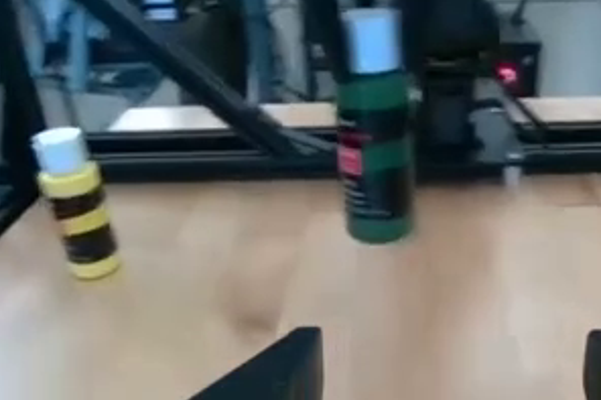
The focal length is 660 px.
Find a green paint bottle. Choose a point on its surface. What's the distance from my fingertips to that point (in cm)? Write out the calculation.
Where the fingertips would meet: pixel (463, 357), depth ≈ 10.9 cm
Green paint bottle: pixel (376, 155), depth ≈ 27.9 cm
Forward = object depth - fingertip depth = 27.9 - 10.9 = 17.0 cm
Right of the fingertips ≈ -2.0 cm
Down from the fingertips ≈ -5.6 cm
Straight-line distance = √(forward² + right² + down²) = √(17.0² + (-2.0)² + (-5.6)²) = 18.0 cm
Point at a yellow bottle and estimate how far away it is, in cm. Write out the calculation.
Location: (70, 179)
Edges: (52, 128), (101, 277)
Size in the image = √((101 - 52)² + (277 - 128)²) = 157 px
True size ≈ 10.2 cm
Distance = focal length × true size / size in the image = 660 × 10.2 / 157 = 42.9 cm
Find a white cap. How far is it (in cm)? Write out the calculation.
Location: (372, 23)
Edges: (369, 9), (375, 72)
Size in the image = √((375 - 369)² + (72 - 9)²) = 63 px
True size ≈ 2.4 cm
Distance = focal length × true size / size in the image = 660 × 2.4 / 63 = 25.1 cm
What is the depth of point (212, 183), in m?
0.573
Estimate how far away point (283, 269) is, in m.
0.455
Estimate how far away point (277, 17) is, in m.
1.733
